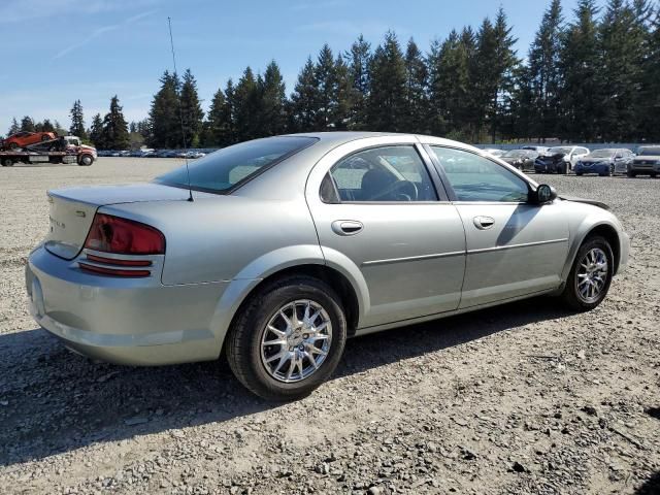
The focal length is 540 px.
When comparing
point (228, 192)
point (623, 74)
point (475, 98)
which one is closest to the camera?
point (228, 192)

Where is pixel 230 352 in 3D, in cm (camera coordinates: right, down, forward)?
(-56, 59, 303)

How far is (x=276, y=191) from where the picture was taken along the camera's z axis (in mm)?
3209

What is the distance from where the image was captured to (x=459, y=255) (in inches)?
151

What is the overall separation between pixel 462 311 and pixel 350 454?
5.64 ft

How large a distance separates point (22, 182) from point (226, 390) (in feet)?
74.0

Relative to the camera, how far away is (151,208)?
113 inches

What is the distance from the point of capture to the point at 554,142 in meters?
68.3

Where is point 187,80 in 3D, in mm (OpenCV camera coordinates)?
(-1191, -1389, 4488)

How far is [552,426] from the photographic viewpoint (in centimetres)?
296

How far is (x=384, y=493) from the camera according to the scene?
240 centimetres

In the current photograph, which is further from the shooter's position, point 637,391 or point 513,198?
point 513,198

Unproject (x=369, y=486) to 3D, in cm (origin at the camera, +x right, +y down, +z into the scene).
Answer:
(18, 108, 245)

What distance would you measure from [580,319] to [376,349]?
78.2 inches

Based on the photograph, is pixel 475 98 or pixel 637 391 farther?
pixel 475 98

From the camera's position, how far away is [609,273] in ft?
16.8

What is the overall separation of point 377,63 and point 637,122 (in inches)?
1439

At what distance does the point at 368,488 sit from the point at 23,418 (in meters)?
1.96

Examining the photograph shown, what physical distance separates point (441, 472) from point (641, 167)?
28428 millimetres

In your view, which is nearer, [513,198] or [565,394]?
[565,394]

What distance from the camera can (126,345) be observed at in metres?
2.75

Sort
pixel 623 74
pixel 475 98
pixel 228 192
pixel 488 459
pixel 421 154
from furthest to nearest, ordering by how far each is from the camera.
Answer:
1. pixel 475 98
2. pixel 623 74
3. pixel 421 154
4. pixel 228 192
5. pixel 488 459

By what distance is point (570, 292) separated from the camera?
481 centimetres
